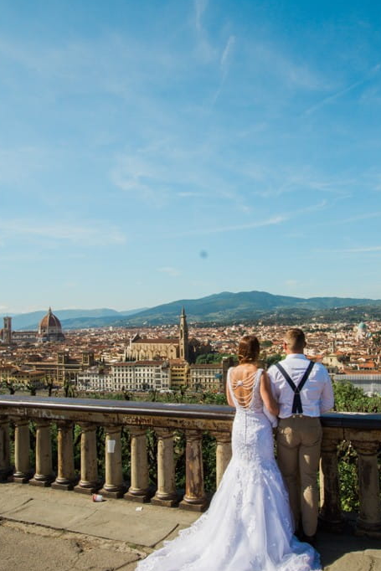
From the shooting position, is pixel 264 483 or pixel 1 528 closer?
pixel 264 483

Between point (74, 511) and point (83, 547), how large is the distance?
0.61 m

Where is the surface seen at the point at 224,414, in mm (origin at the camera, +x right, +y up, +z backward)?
(232, -876, -3285)

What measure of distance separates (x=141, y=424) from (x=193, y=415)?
1.48ft

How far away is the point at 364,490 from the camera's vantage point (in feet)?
9.88

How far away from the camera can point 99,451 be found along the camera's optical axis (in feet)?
40.1

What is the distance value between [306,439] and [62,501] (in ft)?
6.63

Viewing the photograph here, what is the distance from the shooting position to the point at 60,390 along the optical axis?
6867cm

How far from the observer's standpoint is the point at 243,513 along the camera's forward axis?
8.89 feet

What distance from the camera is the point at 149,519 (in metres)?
3.35

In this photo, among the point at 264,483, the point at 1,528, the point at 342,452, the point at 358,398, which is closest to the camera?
the point at 264,483

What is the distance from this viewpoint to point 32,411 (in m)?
4.14

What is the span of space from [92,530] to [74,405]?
101 centimetres

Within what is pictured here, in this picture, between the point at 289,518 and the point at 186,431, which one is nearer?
the point at 289,518

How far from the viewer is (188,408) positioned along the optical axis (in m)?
3.56

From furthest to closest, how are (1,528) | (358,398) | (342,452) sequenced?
(358,398), (342,452), (1,528)

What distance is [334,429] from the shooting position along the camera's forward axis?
303 cm

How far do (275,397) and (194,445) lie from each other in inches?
34.2

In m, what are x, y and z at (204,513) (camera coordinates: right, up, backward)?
(0.09, -1.51, -3.20)

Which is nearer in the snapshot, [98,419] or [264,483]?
[264,483]

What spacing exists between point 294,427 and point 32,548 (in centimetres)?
175

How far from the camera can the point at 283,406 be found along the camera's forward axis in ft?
9.54

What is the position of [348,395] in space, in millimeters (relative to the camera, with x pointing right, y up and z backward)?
(5537, -3906, -16892)
